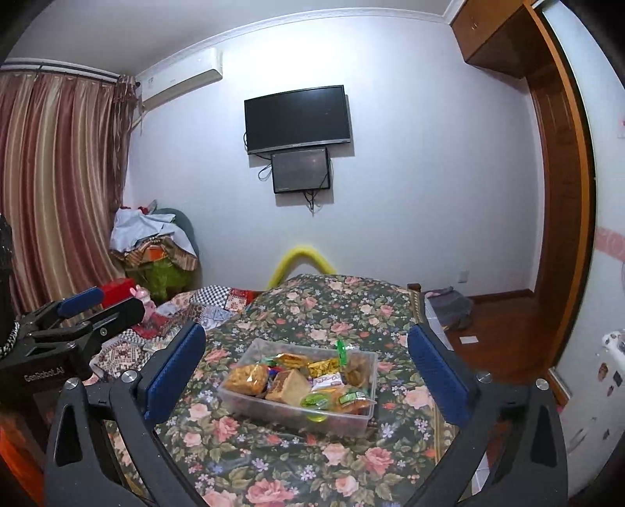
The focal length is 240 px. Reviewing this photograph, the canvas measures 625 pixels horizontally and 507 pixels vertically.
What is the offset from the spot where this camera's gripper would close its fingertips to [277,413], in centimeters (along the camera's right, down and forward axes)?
(-4.6, 21.3, 20.2)

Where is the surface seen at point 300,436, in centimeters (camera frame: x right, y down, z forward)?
(-0.7, 30.0, 32.8)

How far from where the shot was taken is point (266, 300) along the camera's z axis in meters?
0.913

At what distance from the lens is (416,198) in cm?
154.6

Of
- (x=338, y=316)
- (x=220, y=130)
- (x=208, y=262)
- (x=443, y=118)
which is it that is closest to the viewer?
(x=338, y=316)

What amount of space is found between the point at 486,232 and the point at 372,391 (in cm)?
182.1

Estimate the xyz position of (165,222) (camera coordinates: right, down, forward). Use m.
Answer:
(-1.124, -0.291, 1.707)

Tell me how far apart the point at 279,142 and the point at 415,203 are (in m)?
1.042

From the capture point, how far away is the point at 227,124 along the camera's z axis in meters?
1.598

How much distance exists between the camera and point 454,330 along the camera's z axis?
1375 mm

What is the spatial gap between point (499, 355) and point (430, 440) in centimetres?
130.8

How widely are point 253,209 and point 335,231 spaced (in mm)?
632

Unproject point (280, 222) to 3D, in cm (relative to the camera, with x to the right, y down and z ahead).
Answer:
(-17.9, -26.7, 175.7)

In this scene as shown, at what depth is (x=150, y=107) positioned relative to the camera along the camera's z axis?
1.631 meters

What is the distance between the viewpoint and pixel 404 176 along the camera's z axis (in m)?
1.514

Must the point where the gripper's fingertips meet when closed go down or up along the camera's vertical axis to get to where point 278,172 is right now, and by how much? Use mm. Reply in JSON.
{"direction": "up", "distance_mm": 627}

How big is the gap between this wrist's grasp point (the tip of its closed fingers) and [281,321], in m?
0.644

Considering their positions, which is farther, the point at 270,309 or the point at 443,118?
the point at 443,118

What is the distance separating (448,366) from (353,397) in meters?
0.286

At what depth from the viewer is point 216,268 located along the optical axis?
6.385 ft

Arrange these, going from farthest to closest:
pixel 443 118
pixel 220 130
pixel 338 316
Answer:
pixel 220 130
pixel 443 118
pixel 338 316

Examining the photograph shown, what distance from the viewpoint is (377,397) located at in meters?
0.386

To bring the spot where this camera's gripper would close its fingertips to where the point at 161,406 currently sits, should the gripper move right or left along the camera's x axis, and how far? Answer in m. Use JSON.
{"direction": "left", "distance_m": 0.056}

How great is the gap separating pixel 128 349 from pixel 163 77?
7.004 ft

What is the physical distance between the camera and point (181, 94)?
5.134ft

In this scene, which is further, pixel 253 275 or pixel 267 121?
pixel 253 275
